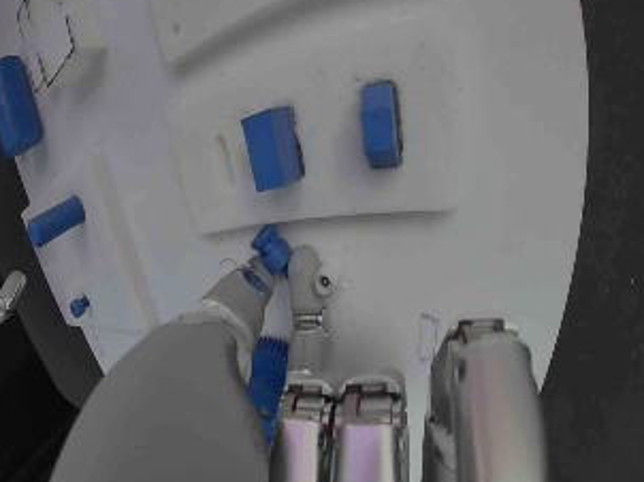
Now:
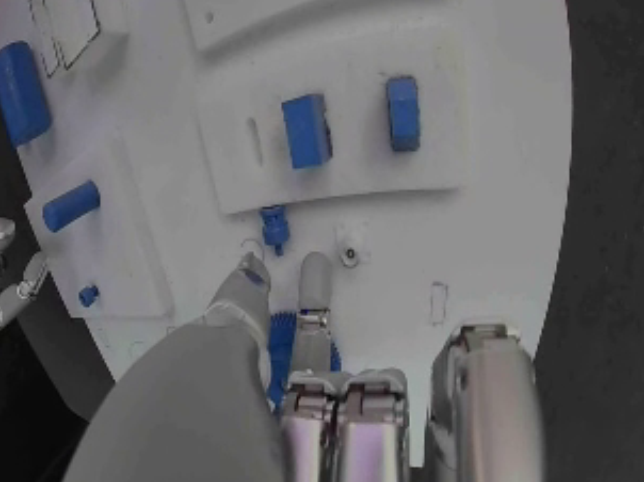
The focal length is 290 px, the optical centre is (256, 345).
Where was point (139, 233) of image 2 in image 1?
[121, 249]
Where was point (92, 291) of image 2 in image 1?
[83, 302]
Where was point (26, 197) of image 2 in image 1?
[24, 205]
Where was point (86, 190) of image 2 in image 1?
[70, 206]
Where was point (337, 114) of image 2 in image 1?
[309, 127]
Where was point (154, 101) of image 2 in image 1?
[131, 116]
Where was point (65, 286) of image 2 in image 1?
[58, 295]
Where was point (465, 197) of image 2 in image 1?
[459, 219]
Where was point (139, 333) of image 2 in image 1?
[128, 345]
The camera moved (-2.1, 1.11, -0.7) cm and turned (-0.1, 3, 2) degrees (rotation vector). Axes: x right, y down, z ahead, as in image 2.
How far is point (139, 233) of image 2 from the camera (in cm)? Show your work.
In image 1: (121, 249)
Lens distortion: too large to triangulate
Estimated depth ≈ 16.7 cm
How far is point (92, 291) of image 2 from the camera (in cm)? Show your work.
In image 1: (83, 302)
Lens distortion: too large to triangulate
Estimated depth ≈ 19.6 cm
